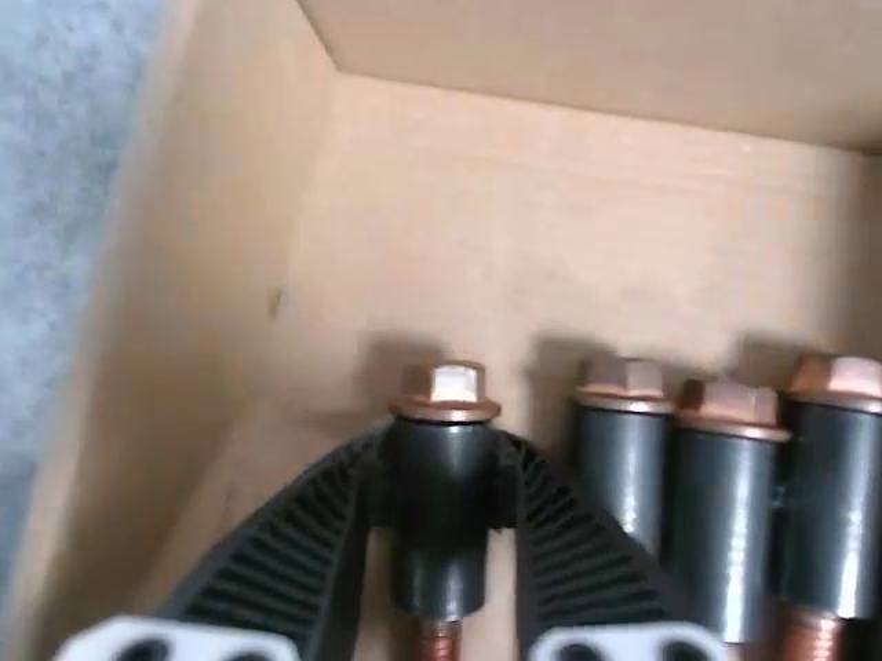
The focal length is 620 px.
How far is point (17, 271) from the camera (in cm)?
13.5
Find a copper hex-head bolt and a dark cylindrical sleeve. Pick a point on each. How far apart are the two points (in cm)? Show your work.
Copper hex-head bolt: pixel (445, 390), depth ≈ 10.4 cm
Dark cylindrical sleeve: pixel (438, 532), depth ≈ 10.3 cm
Offset in the image plane ≈ 2.3 cm
Depth offset = 10.4 − 10.3 = 0.1 cm
Distance = √(offset in the image plane² + depth offset²) = √(2.3² + 0.1²) = 2.3 cm
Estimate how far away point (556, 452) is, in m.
0.122
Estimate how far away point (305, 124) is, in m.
0.128
